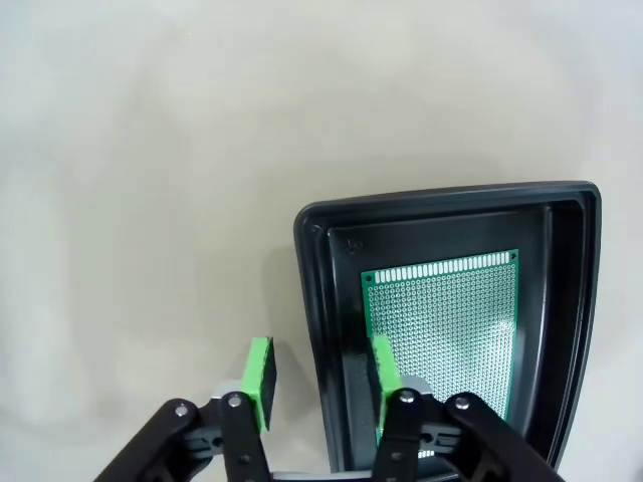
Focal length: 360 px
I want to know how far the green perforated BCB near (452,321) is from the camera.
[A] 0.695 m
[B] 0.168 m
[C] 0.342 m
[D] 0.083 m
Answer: [B] 0.168 m
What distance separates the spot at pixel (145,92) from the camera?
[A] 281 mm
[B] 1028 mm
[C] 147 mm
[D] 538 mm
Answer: [C] 147 mm
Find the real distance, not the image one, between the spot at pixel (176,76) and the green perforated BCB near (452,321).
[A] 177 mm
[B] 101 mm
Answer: [A] 177 mm
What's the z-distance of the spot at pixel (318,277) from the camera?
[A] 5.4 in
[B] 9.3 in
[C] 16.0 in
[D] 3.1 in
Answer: [A] 5.4 in
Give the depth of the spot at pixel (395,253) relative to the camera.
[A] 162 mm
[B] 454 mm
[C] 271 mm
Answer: [A] 162 mm
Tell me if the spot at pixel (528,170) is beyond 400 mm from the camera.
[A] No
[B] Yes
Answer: [A] No
